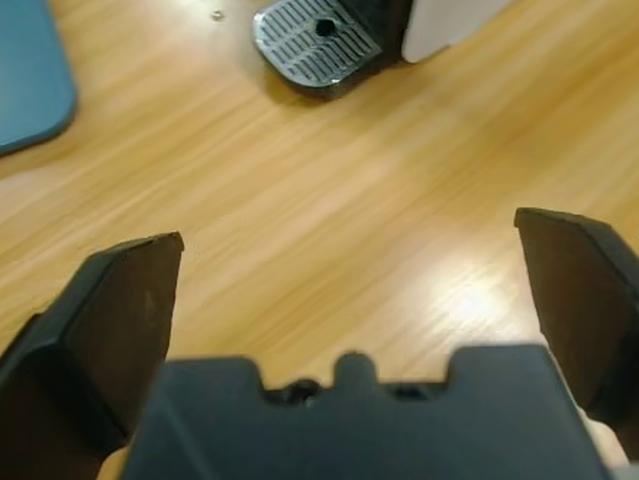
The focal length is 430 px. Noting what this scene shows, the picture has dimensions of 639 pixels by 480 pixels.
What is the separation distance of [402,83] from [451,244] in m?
0.140

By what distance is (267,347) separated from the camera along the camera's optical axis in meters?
0.285

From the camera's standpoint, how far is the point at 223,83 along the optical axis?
347 mm

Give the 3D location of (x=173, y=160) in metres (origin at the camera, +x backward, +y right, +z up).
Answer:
(-0.325, -0.107, 0.058)

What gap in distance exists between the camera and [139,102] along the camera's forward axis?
339mm

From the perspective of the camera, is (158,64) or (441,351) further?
(158,64)

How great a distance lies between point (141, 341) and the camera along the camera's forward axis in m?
0.100

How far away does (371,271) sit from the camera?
0.303 metres

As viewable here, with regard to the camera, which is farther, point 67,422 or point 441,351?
point 441,351

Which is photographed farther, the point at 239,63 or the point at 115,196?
the point at 239,63

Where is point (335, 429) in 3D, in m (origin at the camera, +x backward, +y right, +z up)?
(-0.049, 0.002, -0.022)

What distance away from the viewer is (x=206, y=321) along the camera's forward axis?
11.38 inches

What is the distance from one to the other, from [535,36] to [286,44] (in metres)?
0.218

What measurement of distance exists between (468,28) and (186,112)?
0.789ft

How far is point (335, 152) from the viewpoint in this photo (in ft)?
1.088

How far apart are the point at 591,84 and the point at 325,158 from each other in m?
0.238

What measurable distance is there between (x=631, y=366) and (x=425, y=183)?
0.261 metres

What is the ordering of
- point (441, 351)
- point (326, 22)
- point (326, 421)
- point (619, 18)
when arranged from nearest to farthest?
point (326, 421) → point (441, 351) → point (326, 22) → point (619, 18)

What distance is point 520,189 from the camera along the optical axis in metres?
0.327

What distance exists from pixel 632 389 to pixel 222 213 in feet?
0.897

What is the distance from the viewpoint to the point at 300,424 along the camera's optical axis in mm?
50

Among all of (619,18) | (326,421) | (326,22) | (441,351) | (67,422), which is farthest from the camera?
(619,18)

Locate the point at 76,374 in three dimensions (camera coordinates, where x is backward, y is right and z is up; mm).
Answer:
(-78, -44, -24)
